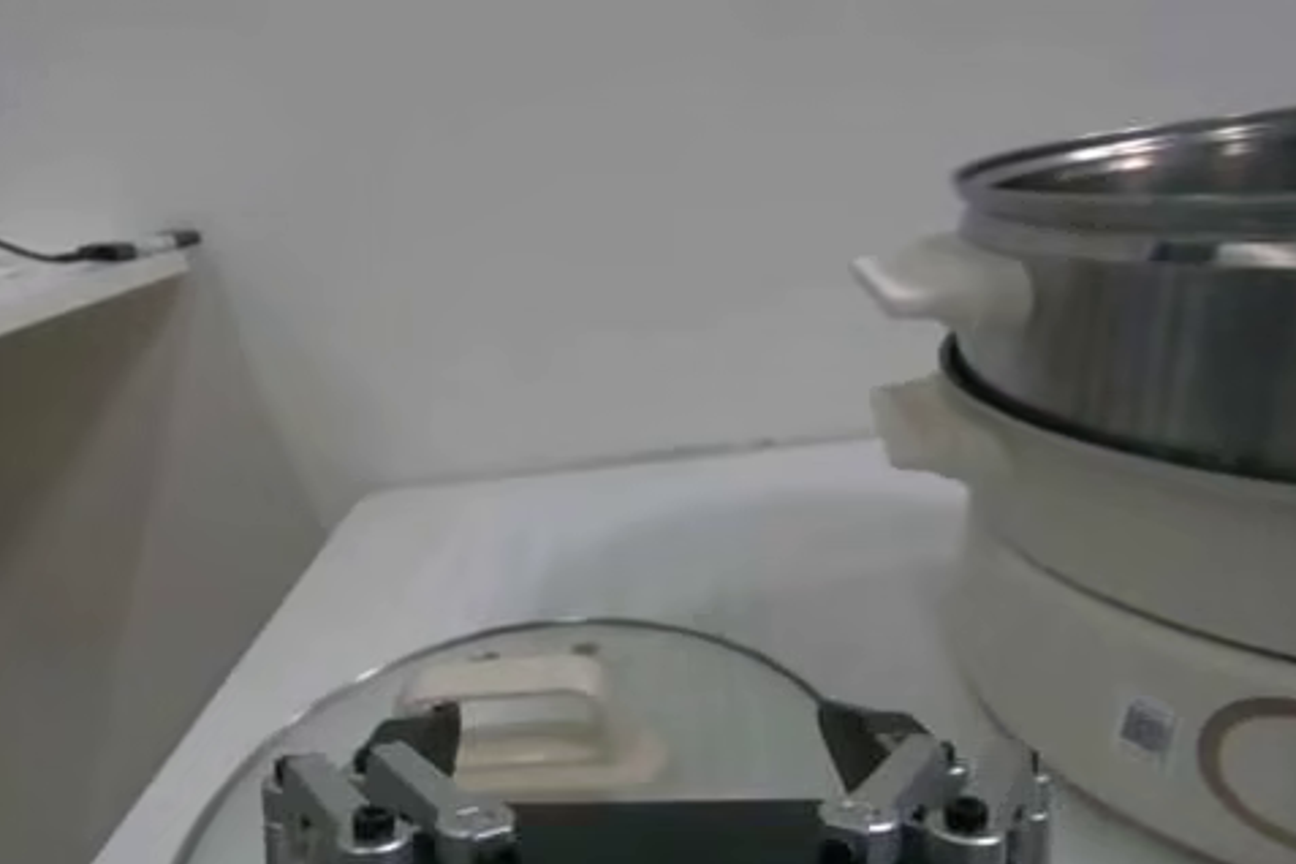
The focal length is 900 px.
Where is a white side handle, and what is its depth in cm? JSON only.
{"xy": [946, 283], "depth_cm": 29.9}
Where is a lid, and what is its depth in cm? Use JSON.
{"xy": [615, 710], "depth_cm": 35.5}
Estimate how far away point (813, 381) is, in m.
0.684
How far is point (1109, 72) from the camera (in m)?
0.585
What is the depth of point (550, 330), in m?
0.682
